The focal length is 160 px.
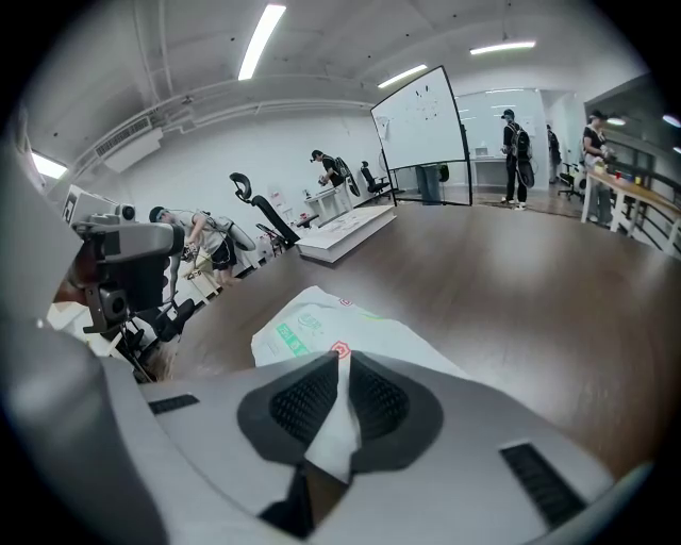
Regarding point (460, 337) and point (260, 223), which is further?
point (260, 223)

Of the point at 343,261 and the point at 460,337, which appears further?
the point at 343,261

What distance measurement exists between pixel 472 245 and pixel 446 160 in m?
1.630

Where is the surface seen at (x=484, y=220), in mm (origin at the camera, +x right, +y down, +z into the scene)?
(318, -119, 286)

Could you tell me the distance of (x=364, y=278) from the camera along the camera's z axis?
10.34 inches

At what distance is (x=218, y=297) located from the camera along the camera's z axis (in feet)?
1.342

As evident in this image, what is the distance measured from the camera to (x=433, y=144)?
122.2 centimetres

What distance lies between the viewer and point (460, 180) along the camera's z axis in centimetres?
342.2

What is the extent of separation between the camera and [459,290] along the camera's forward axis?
0.579 feet

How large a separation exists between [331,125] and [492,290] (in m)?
4.881

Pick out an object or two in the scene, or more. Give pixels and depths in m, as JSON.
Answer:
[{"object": "pack", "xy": [319, 325], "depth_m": 0.147}]

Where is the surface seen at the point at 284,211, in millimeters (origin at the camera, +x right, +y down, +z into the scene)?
(-1192, -1250, 2997)

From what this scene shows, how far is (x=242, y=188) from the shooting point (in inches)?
99.74

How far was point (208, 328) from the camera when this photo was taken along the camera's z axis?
0.290 m

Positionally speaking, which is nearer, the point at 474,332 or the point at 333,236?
the point at 474,332

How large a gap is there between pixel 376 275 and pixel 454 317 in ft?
0.445

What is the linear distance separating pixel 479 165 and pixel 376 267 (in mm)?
4994

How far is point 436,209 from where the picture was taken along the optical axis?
41.9cm
